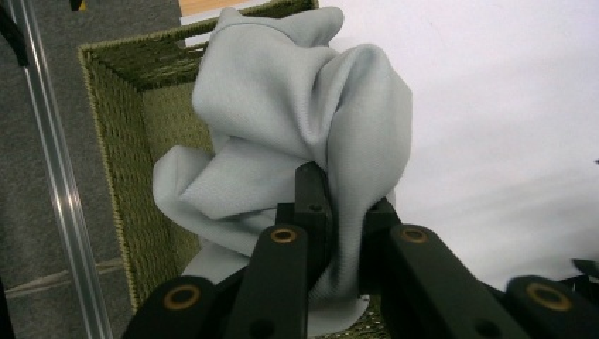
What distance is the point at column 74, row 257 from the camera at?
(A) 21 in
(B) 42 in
B
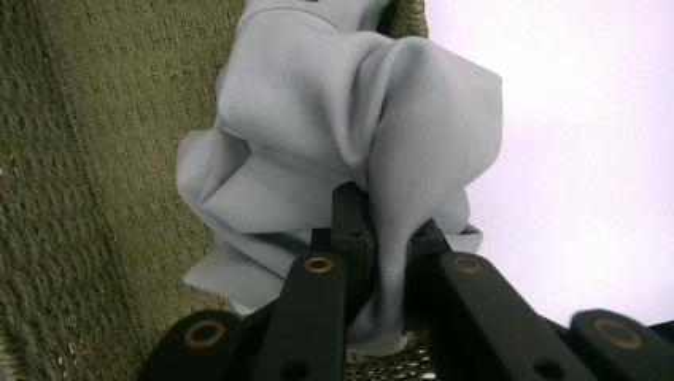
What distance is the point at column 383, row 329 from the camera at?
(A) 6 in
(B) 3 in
B
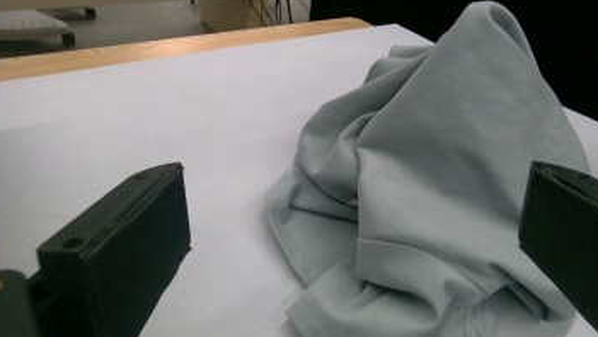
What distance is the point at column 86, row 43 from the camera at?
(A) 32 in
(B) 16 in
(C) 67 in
C
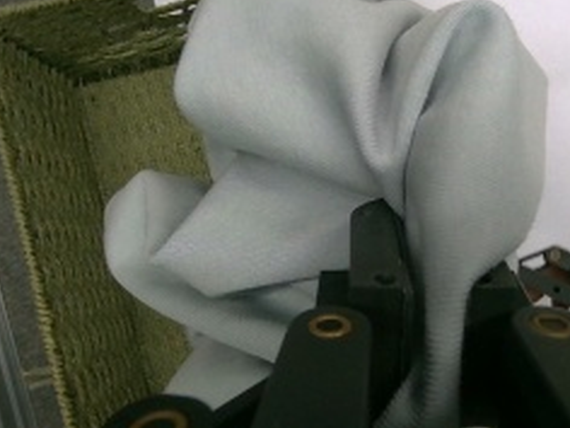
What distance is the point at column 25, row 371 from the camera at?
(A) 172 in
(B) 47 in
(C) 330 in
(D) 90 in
B
